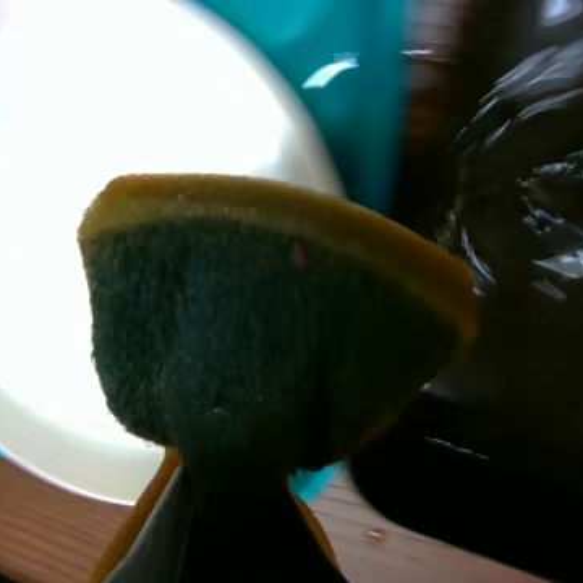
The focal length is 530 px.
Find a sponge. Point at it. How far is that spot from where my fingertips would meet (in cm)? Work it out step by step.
Where the fingertips would meet: pixel (224, 482), depth ~ 9.5 cm
Sponge: pixel (263, 326), depth ~ 7.0 cm
Forward = object depth - fingertip depth = 7.0 - 9.5 = -2.5 cm
Right of the fingertips ~ 0.5 cm
Down from the fingertips ~ -3.0 cm
Distance = sqrt(forward**2 + right**2 + down**2) = sqrt((-2.5)**2 + 0.5**2 + (-3.0)**2) = 3.9 cm
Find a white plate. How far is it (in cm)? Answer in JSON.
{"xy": [20, 211], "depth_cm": 19.8}
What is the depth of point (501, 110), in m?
0.140
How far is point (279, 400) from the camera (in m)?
0.070
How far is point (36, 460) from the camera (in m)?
0.215
